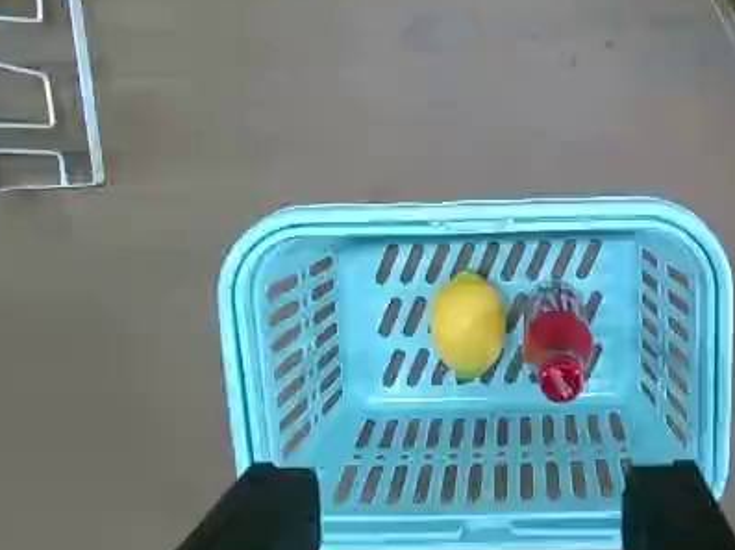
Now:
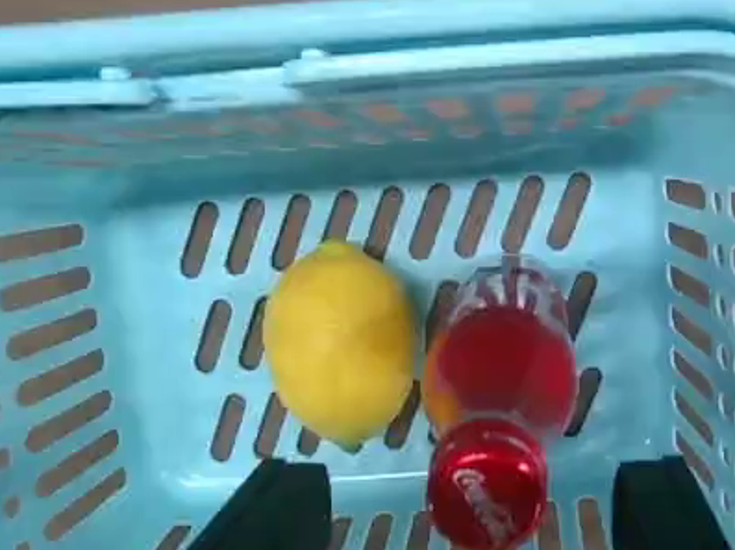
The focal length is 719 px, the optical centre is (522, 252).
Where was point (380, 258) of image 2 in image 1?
[486, 278]
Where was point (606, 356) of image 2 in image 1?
[604, 337]
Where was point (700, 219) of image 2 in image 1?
[655, 272]
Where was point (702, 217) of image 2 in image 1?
[655, 271]
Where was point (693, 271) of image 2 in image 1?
[651, 296]
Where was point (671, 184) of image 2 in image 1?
[643, 251]
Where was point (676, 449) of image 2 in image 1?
[639, 387]
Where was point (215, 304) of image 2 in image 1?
[393, 299]
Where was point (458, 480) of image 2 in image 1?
[554, 374]
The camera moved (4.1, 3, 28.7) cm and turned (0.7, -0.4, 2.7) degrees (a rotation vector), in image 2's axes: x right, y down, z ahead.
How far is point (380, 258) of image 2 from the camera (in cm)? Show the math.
Match in image 1: (486, 278)
Lens distortion: small
Corrected for the turn = (486, 278) rotated by (-0.7, 0.4, -2.7) degrees = (492, 288)
Disparity in x = 492 − 380 = 112 px
Pixels from centre = 492 − 522 = -30 px
Depth = (focal length × move right − pixels from centre × move ahead) / disparity = (719 × 4.1 − (-30) × 28.7) / 112 = (2947.9 − (-861)) / 112 = 3808.9 / 112 = 34.0 cm
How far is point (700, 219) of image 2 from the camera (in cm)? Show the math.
Match in image 1: (655, 272)
Lens distortion: small
Corrected for the turn = (655, 272) rotated by (-0.7, 0.4, -2.7) degrees = (661, 274)
Disparity in y = 274 − 219 = 55 px
Pixels from centre = 274 − 252 = 22 px
Depth = (focal length × move down − pixels from centre × move ahead) / disparity = (719 × 3 − 22 × 28.7) / 55 = (2157 − 631.4) / 55 = 1525.6 / 55 = 27.7 cm
